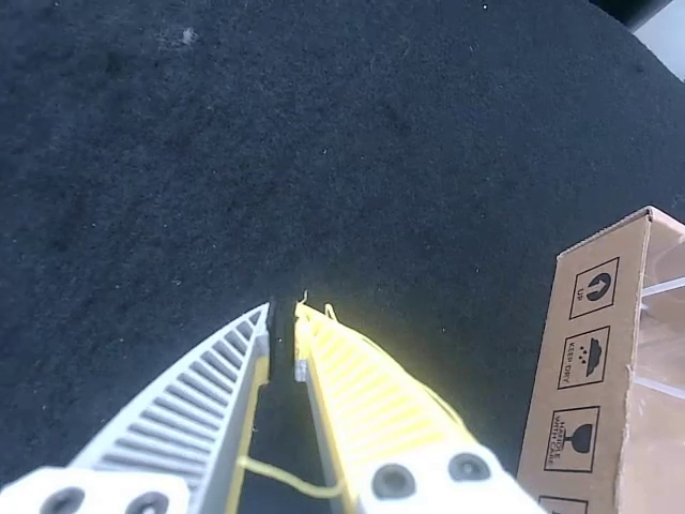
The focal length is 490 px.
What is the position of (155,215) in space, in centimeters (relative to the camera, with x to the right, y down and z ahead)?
(-6.8, -1.4, 18.8)

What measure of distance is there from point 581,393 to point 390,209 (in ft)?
0.351

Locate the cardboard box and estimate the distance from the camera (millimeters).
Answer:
(594, 343), 190 millimeters

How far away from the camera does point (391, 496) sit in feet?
0.239

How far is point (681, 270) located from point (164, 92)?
0.236 meters

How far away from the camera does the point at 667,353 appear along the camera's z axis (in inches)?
9.49

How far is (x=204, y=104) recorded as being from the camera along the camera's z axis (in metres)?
0.215

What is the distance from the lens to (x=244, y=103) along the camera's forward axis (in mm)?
221

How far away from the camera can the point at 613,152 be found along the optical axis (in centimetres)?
29.1

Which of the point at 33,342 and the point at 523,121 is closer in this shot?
the point at 33,342

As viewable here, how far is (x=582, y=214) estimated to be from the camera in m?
0.262

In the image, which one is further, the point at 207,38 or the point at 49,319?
the point at 207,38

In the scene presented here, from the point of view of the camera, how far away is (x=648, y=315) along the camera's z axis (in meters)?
0.243

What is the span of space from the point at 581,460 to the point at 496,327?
0.215 ft

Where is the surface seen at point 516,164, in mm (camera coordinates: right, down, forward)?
(100, -47, 261)

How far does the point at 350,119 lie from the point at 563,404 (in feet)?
0.510

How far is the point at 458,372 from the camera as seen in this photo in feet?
0.666
